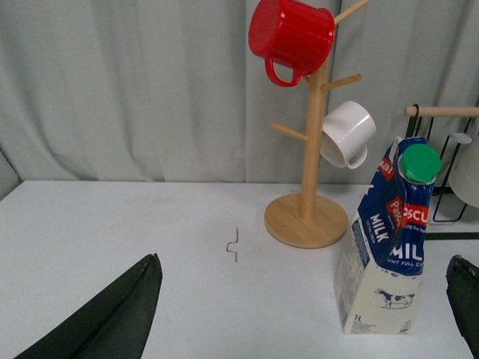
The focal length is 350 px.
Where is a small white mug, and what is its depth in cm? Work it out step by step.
Location: (347, 133)
Edge pixels: (335, 165), (357, 103)
Size in the image = sqrt((357 - 335)^2 + (165 - 103)^2) = 66 px
Actual size ≈ 9.0 cm
Distance from the camera = focal length * actual size / size in the image = 350 * 9.0 / 66 = 47.7 cm
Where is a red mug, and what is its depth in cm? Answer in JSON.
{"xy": [290, 28], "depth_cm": 33.9}
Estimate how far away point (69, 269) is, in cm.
44.3
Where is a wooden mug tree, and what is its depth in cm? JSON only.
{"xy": [311, 144], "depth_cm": 45.3}
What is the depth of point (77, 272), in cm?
44.1
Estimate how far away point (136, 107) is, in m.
0.53
